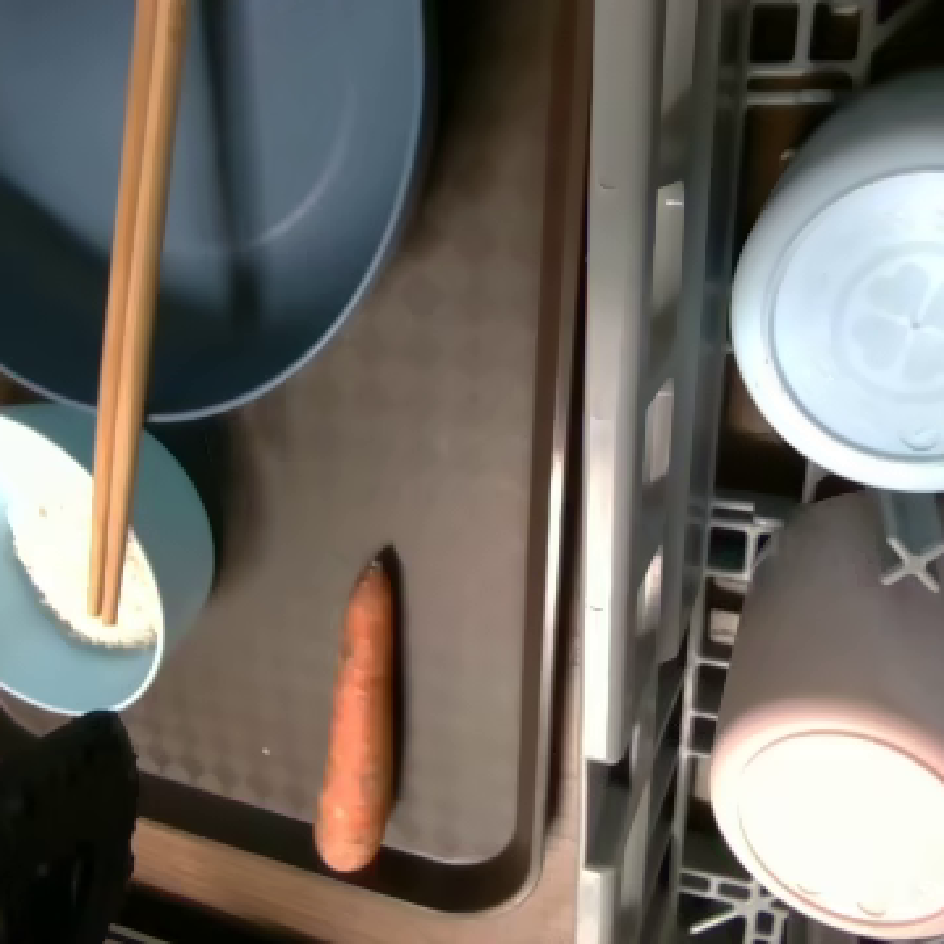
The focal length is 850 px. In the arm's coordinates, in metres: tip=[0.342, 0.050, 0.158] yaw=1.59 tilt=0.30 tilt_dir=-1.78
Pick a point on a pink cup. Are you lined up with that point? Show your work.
Pink cup: at (882, 709)
Where the gripper would land: (643, 523)
Gap right in the picture ≈ 0.045 m
Gap up in the picture ≈ -0.029 m
Picture right, in the arm's axes = (cos(yaw), sin(yaw)) = (cos(1.59), sin(1.59)) = (-0.019, 1.000)
Picture up, in the arm's axes = (-sin(yaw), cos(yaw)) = (-1.000, -0.019)
Move = gap right * picture right + gap up * picture up = 0.045 * (-0.019, 1.000) + (-0.029) * (-1.000, -0.019) = (0.028, 0.046) m
Goal = tip + move = (0.342, 0.050) + (0.028, 0.046) = (0.370, 0.096) m
Distance to move = sqrt(0.028^2 + 0.046^2) = 0.054 m
Lined up (within 0.02 m)? 0.054 >= 0.02, so no
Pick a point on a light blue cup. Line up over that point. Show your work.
Light blue cup: at (932, 276)
Where the gripper would land: (643, 523)
Gap right in the picture ≈ 0.044 m
Gap up in the picture ≈ 0.046 m
Picture right, in the arm's axes = (cos(yaw), sin(yaw)) = (cos(1.59), sin(1.59)) = (-0.019, 1.000)
Picture up, in the arm's axes = (-sin(yaw), cos(yaw)) = (-1.000, -0.019)
Move = gap right * picture right + gap up * picture up = 0.044 * (-0.019, 1.000) + 0.046 * (-1.000, -0.019) = (-0.047, 0.043) m
Goal = tip + move = (0.342, 0.050) + (-0.047, 0.043) = (0.295, 0.093) m
Distance to move = sqrt((-0.047)^2 + 0.043^2) = 0.064 m
Lined up already (within 0.02 m)? 0.064 >= 0.02, so no
